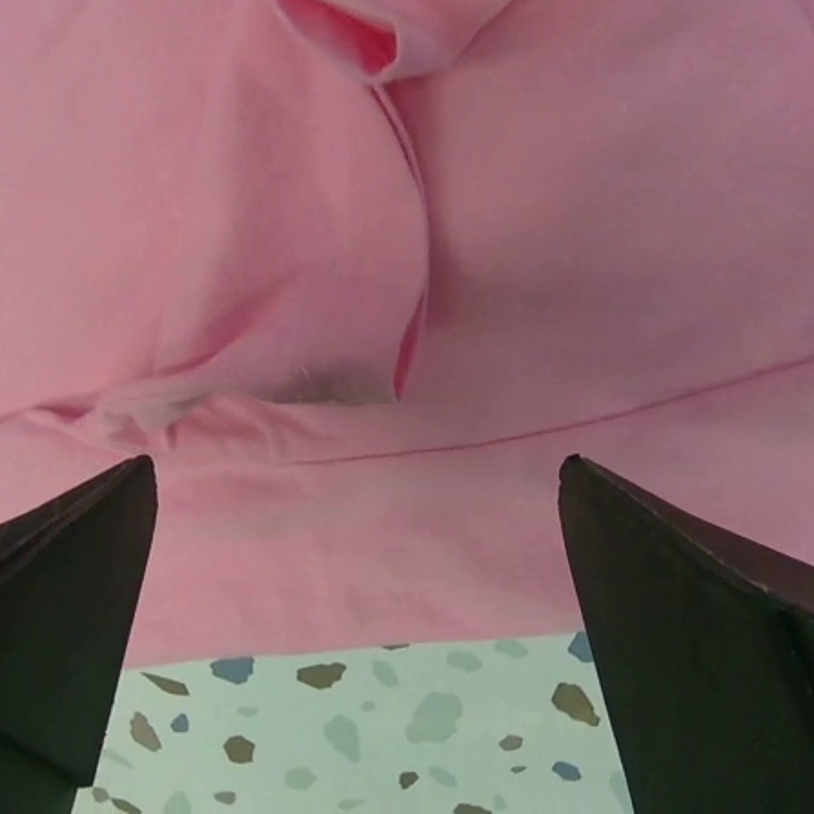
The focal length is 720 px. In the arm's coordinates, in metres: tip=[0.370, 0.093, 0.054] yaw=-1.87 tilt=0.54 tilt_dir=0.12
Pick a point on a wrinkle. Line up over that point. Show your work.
Wrinkle: at (407, 314)
Where the gripper would land: (396, 396)
Gap right in the image ≈ 0.002 m
Gap up in the image ≈ 0.023 m
Image right, in the arm's axes = (cos(yaw), sin(yaw)) = (cos(-1.87), sin(-1.87)) = (-0.295, -0.956)
Image up, in the arm's axes = (-sin(yaw), cos(yaw)) = (0.956, -0.295)
Move = gap right × image right + gap up × image up = 0.002 × (-0.295, -0.956) + 0.023 × (0.956, -0.295) = (0.021, -0.009) m
Goal = tip + move = (0.370, 0.093) + (0.021, -0.009) = (0.391, 0.084) m
Length of the move = √(0.021² + (-0.009)²) = 0.023 m
Lined up before the move (within 0.02 m)? 0.023 ≥ 0.02, so no
